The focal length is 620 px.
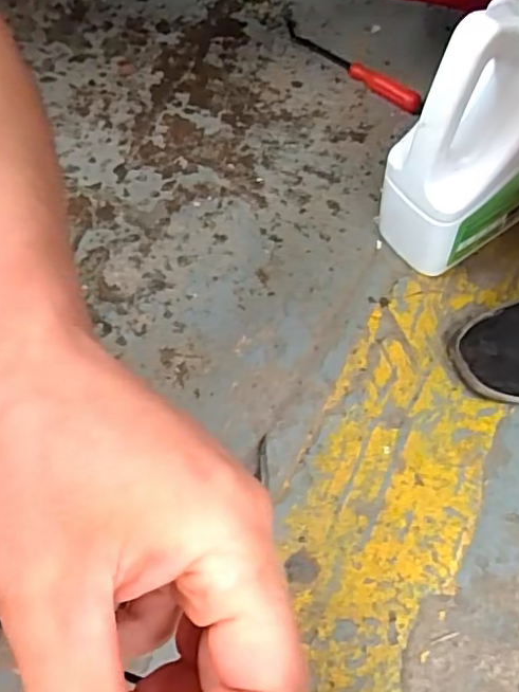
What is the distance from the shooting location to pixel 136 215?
0.650m

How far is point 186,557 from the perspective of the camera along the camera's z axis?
157 millimetres

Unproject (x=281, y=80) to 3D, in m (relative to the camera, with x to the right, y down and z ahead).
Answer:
(0.027, -0.311, 0.725)

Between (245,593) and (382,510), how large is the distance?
0.372 m

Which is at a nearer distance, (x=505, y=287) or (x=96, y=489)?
(x=96, y=489)

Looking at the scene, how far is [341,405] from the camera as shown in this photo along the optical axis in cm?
54.4

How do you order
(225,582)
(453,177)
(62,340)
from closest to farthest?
(225,582), (62,340), (453,177)

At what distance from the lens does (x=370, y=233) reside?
0.628m

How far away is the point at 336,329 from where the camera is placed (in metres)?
0.580

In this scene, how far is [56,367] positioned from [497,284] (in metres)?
0.511

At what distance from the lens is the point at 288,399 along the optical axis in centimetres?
55.3

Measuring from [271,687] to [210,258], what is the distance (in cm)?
50.6

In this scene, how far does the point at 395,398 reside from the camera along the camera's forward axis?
0.545m

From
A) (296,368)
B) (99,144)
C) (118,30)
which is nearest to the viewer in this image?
(296,368)

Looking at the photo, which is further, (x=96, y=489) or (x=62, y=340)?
(x=62, y=340)

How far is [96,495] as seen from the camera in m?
0.157

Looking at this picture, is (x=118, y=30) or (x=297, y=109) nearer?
(x=297, y=109)

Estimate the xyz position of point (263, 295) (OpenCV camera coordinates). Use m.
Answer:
(0.005, -0.049, 0.602)

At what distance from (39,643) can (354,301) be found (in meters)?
0.480

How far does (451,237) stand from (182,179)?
29.6 cm

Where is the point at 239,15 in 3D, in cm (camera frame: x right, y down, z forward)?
(-2.5, -41.7, 78.3)

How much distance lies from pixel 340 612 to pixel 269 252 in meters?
0.341

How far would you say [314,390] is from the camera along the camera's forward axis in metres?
0.554
